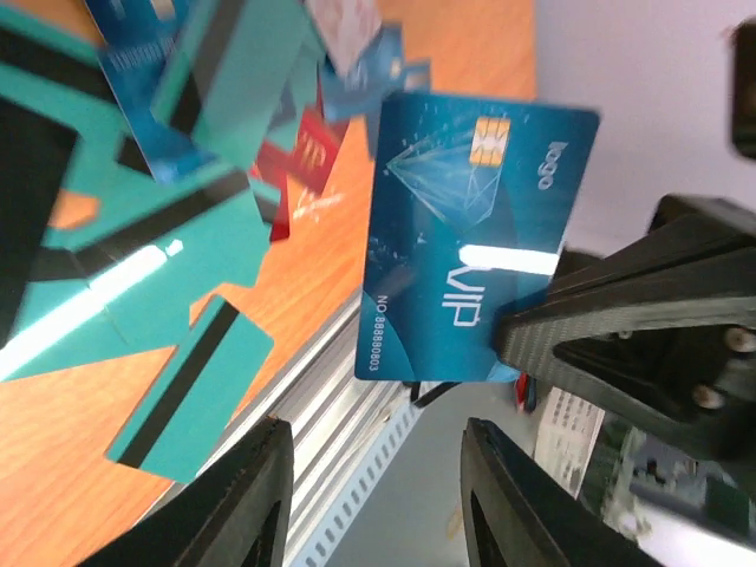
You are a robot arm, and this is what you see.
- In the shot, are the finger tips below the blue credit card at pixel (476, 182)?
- yes
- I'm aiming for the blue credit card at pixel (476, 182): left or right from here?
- right
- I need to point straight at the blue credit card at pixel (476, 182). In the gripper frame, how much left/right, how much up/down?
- right by 25mm and up by 43mm
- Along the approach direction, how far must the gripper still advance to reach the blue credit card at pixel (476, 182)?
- 46mm
